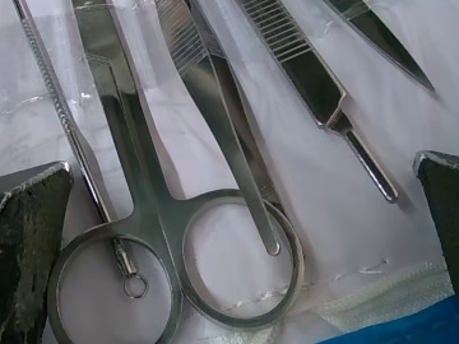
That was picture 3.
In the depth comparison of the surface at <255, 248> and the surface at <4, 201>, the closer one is the surface at <4, 201>.
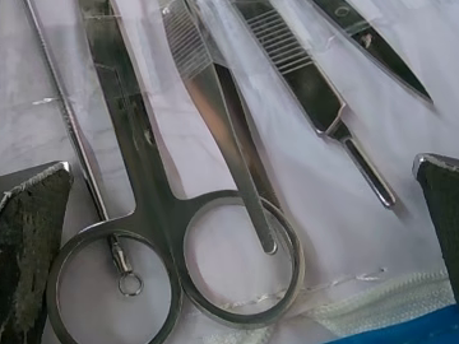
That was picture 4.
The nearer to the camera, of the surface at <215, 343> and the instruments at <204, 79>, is the surface at <215, 343>.
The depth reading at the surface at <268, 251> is 9 centimeters.
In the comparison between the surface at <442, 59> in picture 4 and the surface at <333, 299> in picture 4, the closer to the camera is the surface at <333, 299> in picture 4.
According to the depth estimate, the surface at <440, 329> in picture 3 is 9 centimeters from the camera.
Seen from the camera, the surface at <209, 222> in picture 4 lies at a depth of 10 centimeters.
